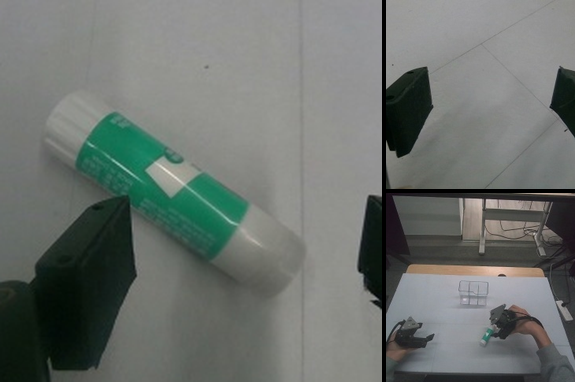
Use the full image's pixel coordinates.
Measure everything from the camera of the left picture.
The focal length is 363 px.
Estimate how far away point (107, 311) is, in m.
0.079
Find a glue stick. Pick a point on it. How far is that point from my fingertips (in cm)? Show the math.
Where the fingertips would meet: at (242, 227), depth ≈ 11.2 cm
Glue stick: at (171, 202), depth ≈ 11.9 cm
Ahead = object depth − fingertip depth = 11.9 − 11.2 = 0.7 cm
Right of the fingertips ≈ -2.3 cm
Down from the fingertips ≈ -0.8 cm
Total distance = √(ahead² + right² + down²) = √(0.7² + (-2.3)² + (-0.8)²) = 2.5 cm
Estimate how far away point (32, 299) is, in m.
0.066
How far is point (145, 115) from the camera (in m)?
0.149
